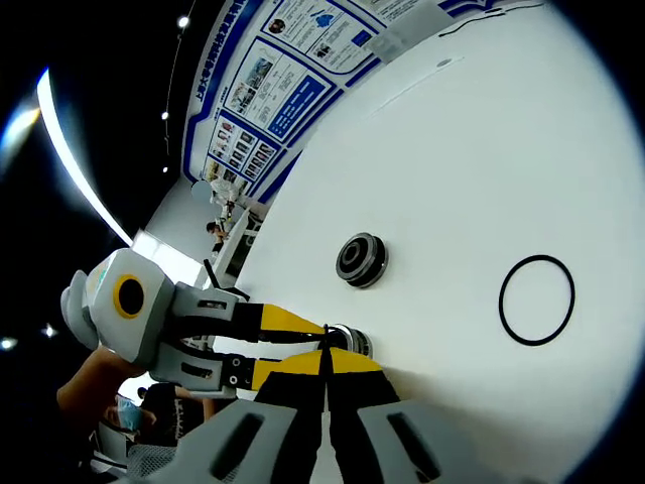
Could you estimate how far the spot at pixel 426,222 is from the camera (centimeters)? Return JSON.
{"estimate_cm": 14.4}
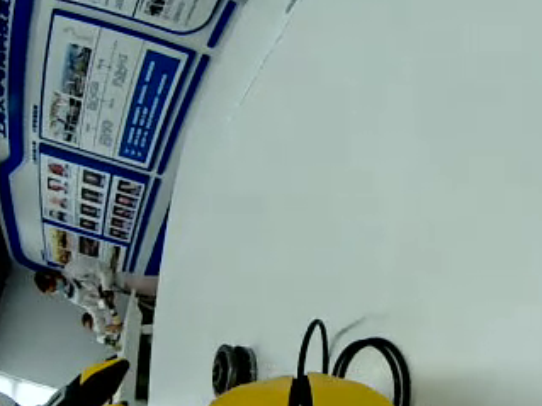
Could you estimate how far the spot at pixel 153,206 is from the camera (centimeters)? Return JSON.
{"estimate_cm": 316.8}
